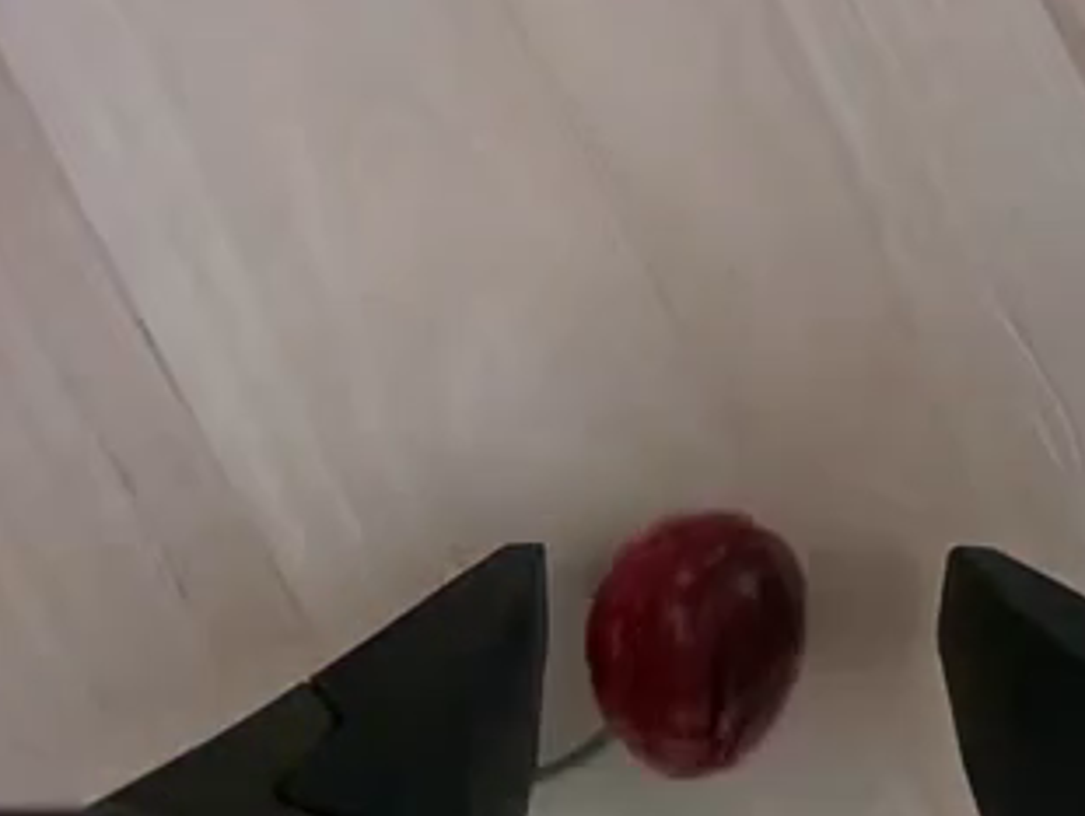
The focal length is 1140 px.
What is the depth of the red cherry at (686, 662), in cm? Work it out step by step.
Real span ≈ 2.3 cm
Endpoints: (655, 769), (731, 514)
Span in pixels = √((731 - 655)² + (769 - 514)²) = 266 px
Depth = focal length × real span / span in pixels = 1140 × 2.3 / 266 = 9.9 cm
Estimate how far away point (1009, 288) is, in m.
0.11
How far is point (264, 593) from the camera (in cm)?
11.4
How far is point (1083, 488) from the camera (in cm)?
11.3
